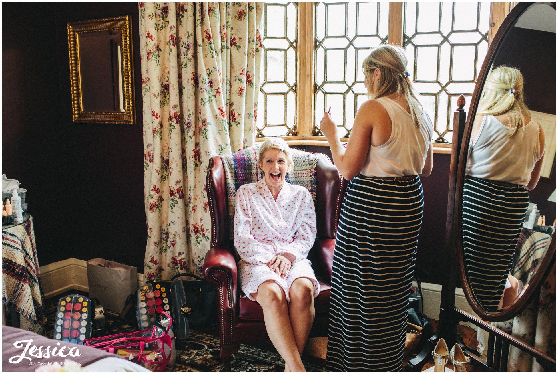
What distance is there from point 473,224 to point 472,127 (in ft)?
1.38

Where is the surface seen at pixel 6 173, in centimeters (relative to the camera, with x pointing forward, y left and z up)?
(275, 175, 8)

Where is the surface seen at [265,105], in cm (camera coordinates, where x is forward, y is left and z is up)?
(308, 10, 59)

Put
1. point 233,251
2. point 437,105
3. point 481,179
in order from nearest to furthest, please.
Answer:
point 481,179 < point 233,251 < point 437,105

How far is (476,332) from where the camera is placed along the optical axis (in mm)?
2316

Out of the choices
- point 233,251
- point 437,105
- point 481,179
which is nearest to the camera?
point 481,179

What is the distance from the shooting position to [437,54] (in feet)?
8.87

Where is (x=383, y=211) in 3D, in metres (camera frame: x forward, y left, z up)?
(1.79, -0.44, -0.10)

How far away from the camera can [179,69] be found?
2.63 meters

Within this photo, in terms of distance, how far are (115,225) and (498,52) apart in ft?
8.60

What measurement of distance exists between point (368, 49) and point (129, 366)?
97.8 inches

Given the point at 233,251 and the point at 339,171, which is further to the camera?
the point at 233,251

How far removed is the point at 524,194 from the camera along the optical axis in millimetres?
1571

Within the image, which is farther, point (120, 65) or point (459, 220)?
point (120, 65)

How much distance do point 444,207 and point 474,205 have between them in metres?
0.89

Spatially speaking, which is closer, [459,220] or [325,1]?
[459,220]

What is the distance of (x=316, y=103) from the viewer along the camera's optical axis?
3090mm

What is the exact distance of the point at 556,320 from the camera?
5.05 feet

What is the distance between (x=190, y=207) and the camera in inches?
107

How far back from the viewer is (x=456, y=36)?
104 inches

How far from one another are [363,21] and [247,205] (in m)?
1.55

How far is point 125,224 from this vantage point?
307 centimetres

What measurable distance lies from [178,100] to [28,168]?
3.85ft
